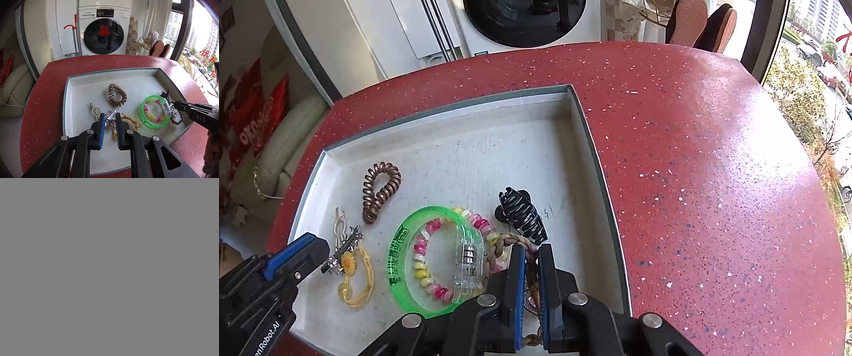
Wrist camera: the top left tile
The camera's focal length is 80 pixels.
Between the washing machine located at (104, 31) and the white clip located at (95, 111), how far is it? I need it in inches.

38.5 in

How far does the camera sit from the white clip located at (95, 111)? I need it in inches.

6.7 in

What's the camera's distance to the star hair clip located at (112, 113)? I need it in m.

0.165 m

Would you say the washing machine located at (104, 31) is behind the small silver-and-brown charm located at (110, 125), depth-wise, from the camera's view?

Yep

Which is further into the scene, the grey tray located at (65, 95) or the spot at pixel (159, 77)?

The spot at pixel (159, 77)

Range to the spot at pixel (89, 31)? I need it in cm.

75.3 cm

